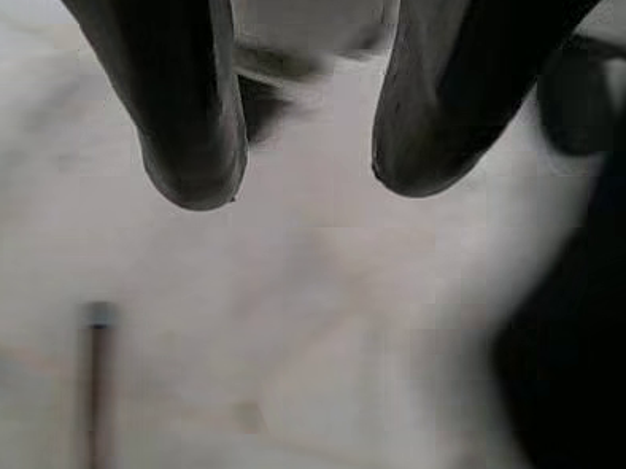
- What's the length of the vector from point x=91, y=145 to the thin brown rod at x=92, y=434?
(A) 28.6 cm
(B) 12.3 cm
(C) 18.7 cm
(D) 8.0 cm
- (A)
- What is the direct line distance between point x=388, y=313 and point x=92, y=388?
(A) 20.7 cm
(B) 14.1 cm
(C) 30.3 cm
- (C)
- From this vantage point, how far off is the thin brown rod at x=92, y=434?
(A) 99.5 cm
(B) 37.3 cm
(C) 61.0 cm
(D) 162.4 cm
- (C)
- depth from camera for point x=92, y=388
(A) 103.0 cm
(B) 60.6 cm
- (B)
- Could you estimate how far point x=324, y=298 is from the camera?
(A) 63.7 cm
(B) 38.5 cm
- (A)
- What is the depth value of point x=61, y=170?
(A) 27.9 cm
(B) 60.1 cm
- (B)
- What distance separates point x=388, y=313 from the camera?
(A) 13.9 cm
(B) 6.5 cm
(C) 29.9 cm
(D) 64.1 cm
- (D)
